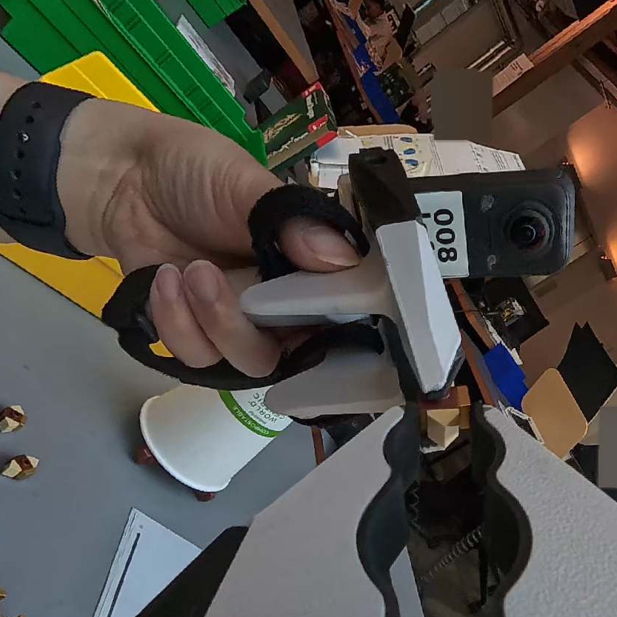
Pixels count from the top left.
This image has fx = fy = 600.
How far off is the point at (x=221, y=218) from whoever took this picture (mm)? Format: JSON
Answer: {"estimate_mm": 248}
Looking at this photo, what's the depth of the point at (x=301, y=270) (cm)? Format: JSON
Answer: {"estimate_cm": 21}
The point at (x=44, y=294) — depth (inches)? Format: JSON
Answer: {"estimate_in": 21}
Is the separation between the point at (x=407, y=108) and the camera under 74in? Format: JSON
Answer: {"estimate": false}
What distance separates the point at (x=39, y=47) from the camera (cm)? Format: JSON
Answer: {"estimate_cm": 79}
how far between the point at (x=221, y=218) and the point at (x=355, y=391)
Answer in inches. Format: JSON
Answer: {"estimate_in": 3}
